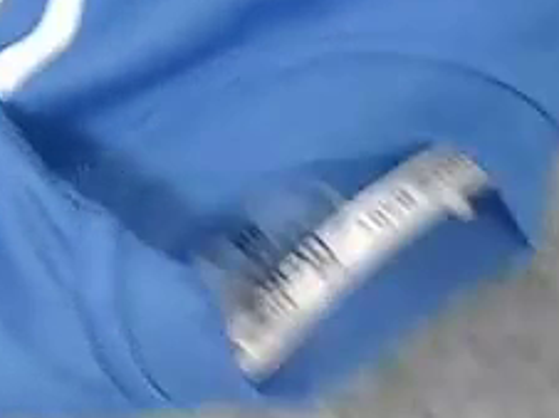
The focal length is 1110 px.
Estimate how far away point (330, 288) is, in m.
0.22
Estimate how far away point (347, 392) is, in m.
0.24
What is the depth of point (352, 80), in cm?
21.7
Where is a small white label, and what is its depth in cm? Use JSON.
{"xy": [439, 184], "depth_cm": 22.2}
